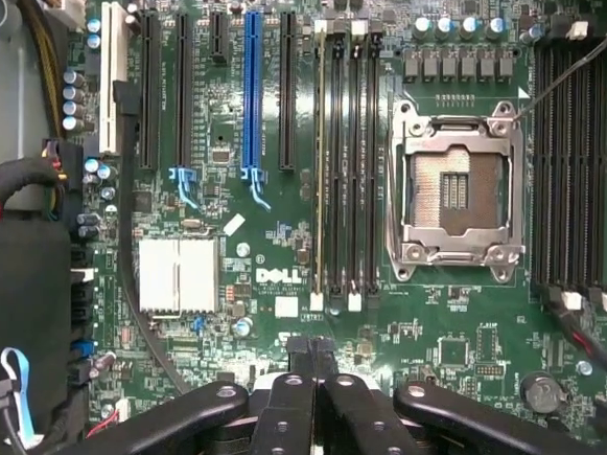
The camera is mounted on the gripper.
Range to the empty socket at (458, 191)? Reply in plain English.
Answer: Looking through the camera, the empty socket at (458, 191) is about 236 mm away.
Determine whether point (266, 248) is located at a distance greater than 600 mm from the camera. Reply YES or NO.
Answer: NO
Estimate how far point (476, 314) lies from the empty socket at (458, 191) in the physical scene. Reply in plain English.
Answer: distance from the empty socket at (458, 191) to point (476, 314) is roughly 71 mm
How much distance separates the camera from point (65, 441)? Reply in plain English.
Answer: Along the camera's viewing axis, point (65, 441) is 219 mm out.
